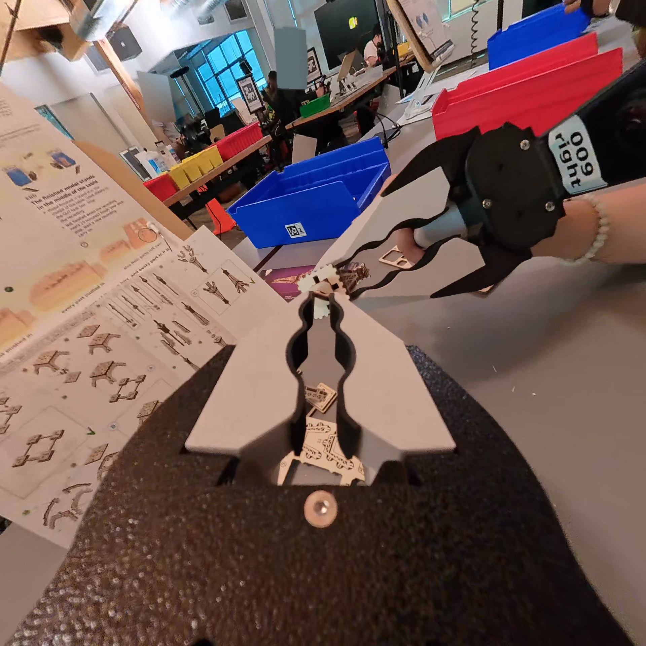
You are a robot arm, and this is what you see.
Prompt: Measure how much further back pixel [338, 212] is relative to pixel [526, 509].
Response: 424 millimetres

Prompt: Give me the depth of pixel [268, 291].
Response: 395 millimetres

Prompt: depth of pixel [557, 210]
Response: 169 millimetres

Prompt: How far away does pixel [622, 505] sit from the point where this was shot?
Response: 154 millimetres

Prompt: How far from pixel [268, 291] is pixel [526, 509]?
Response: 371 millimetres

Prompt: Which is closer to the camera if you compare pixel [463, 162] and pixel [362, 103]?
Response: pixel [463, 162]

